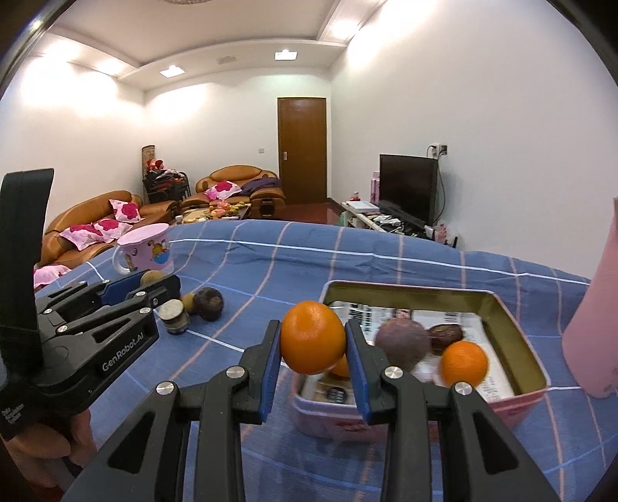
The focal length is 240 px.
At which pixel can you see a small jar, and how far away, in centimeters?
(175, 315), 22.3 centimeters

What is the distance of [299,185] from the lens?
421.0 cm

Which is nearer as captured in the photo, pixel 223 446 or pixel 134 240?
pixel 223 446

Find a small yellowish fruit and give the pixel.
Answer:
(189, 301)

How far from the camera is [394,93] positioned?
5.553ft

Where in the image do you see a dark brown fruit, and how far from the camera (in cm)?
(446, 334), 18.8 cm

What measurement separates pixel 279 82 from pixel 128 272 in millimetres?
4491

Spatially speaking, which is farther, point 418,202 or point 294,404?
point 418,202

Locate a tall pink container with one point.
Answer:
(595, 328)

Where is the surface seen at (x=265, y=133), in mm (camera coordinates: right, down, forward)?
(-806, -2363, 3700)

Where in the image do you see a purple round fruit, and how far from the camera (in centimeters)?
[402, 344], 17.2 centimeters

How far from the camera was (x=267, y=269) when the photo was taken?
1.125 ft

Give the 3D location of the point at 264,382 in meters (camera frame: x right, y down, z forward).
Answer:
(-0.016, 0.040, 0.074)

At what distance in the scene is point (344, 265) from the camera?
0.312 meters

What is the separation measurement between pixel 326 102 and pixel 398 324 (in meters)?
4.624

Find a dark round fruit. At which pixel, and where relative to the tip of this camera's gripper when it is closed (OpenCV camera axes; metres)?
(209, 303), offset (-0.119, 0.007, 0.125)

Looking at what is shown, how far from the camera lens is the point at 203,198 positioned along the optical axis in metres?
3.061

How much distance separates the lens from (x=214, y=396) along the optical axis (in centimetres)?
6.2

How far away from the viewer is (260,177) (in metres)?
3.550

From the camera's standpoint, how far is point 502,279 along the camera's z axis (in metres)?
0.241

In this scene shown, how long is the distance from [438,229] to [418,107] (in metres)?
1.041

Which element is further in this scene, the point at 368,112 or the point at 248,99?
the point at 248,99

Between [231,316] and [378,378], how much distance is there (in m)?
0.229
